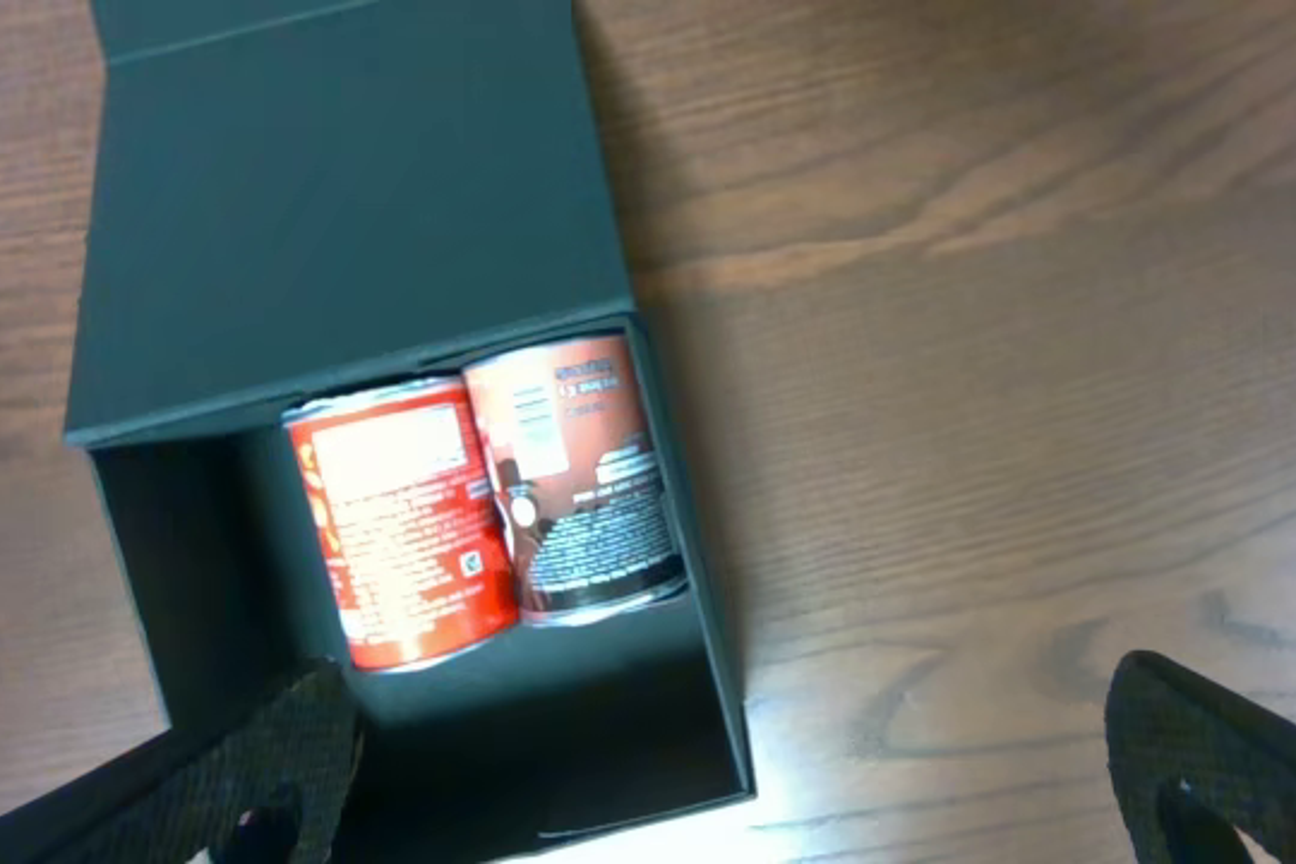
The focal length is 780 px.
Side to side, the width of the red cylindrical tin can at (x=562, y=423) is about 6.1 cm.
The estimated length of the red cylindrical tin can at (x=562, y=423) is 9.9 cm.
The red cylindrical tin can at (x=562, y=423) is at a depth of 27.8 cm.
